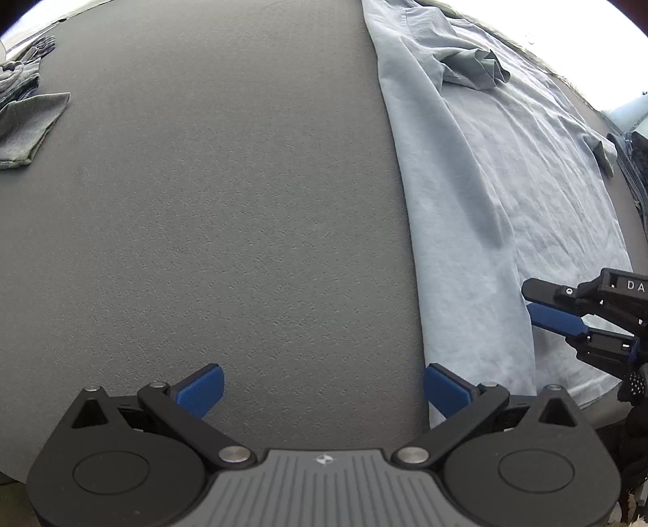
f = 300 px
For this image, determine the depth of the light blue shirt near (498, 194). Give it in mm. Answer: It's about 240 mm away.
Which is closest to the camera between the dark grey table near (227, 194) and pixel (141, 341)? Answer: Pixel (141, 341) is closer.
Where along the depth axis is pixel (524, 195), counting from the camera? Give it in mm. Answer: Its depth is about 249 mm.
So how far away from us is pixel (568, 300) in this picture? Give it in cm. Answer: 14.9 cm.
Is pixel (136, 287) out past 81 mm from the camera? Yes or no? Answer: Yes
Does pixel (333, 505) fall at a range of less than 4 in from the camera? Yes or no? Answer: Yes
